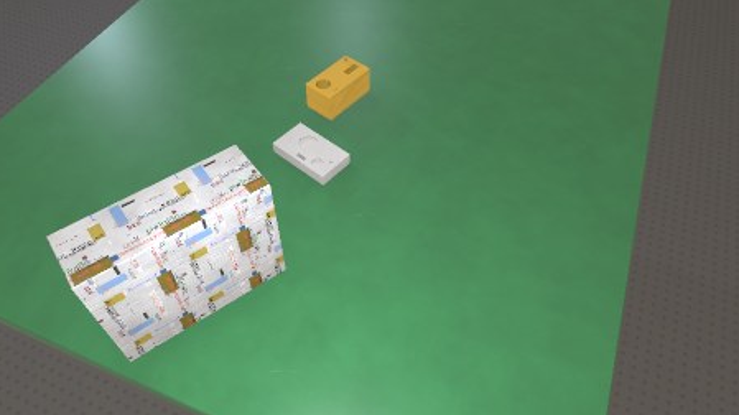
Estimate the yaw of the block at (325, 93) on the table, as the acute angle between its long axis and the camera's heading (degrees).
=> 38°.
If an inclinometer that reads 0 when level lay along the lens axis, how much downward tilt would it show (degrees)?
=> 52°.
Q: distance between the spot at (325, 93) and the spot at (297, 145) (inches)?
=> 4 inches.
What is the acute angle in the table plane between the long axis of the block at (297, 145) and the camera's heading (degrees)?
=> 51°.
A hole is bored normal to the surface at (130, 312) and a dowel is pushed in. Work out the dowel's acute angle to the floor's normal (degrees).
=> 90°.
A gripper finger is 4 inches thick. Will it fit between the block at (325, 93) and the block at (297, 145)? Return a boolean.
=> False
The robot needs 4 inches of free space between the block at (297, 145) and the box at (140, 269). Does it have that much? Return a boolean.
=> True
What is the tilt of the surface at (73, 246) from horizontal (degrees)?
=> 0°.
